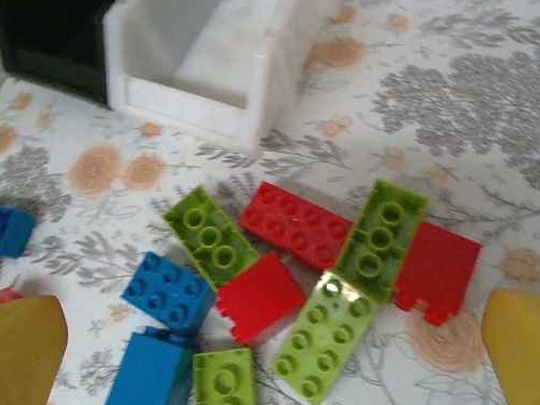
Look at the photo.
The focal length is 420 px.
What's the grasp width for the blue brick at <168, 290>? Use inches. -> 1.3 inches
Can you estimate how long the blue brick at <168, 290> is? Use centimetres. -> 5.0 centimetres
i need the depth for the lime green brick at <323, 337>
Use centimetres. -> 21.4 centimetres
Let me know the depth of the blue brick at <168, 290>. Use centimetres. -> 24.4 centimetres
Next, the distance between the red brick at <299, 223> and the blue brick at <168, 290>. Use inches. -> 3.4 inches
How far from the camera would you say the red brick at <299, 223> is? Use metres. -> 0.249 metres
